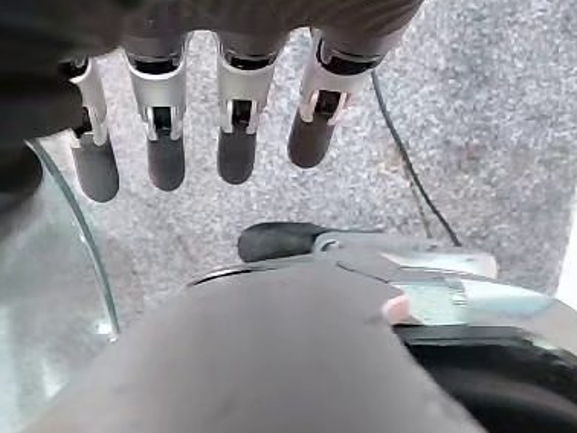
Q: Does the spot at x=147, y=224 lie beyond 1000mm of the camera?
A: no
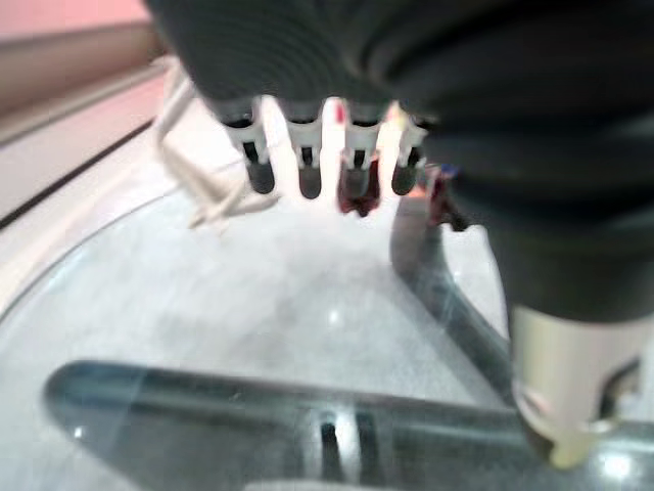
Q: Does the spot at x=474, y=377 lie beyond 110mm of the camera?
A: yes
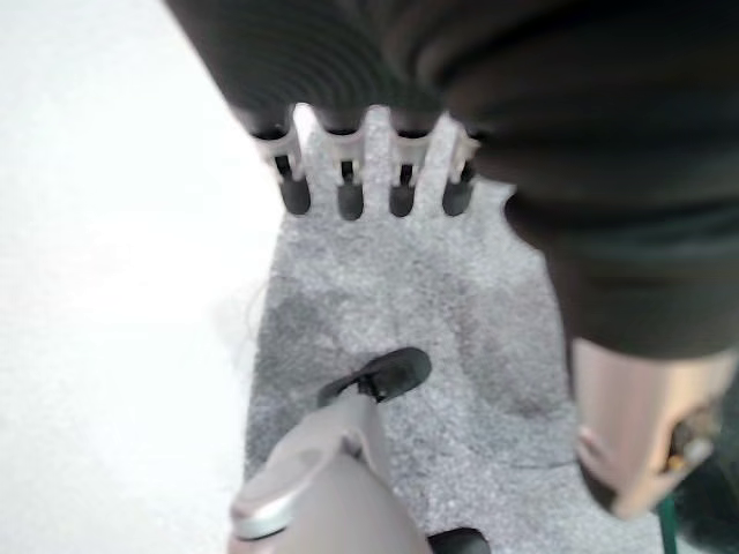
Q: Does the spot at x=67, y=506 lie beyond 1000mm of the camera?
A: no
